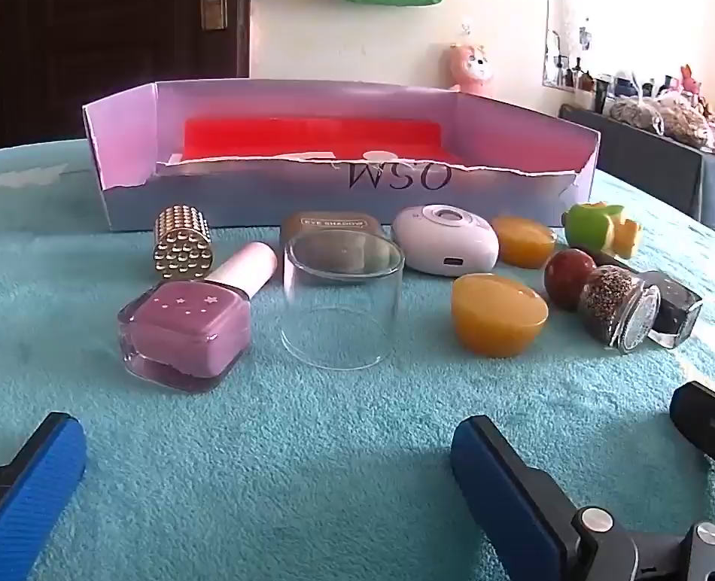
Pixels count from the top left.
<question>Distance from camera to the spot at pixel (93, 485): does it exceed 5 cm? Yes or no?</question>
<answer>Yes</answer>
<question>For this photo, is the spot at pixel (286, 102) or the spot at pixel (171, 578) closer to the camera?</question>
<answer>Looks like the spot at pixel (171, 578).</answer>
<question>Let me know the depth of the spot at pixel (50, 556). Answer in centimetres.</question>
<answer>Depth: 7.0 cm.</answer>
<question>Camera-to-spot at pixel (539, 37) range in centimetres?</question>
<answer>136.5 cm or so.</answer>
